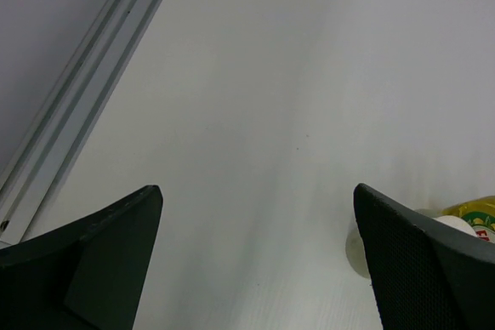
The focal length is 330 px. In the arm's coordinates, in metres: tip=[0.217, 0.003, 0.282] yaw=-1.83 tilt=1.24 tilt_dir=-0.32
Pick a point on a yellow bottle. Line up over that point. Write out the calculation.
Yellow bottle: at (492, 217)
Where the gripper would land: (222, 245)
Offset right in the image ~ 0.285 m
Offset up in the image ~ 0.024 m
Image right, in the arm's axes = (cos(yaw), sin(yaw)) = (cos(-1.83), sin(-1.83)) = (-0.256, -0.967)
Image up, in the arm's axes = (-sin(yaw), cos(yaw)) = (0.967, -0.256)
Move = offset right * image right + offset up * image up = 0.285 * (-0.256, -0.967) + 0.024 * (0.967, -0.256) = (-0.050, -0.282) m
New position = tip + move = (0.217, 0.003) + (-0.050, -0.282) = (0.167, -0.279) m
Length of the move = sqrt((-0.050)**2 + (-0.282)**2) = 0.286 m
Lined up before the move (within 0.02 m)? 0.286 >= 0.02, so no
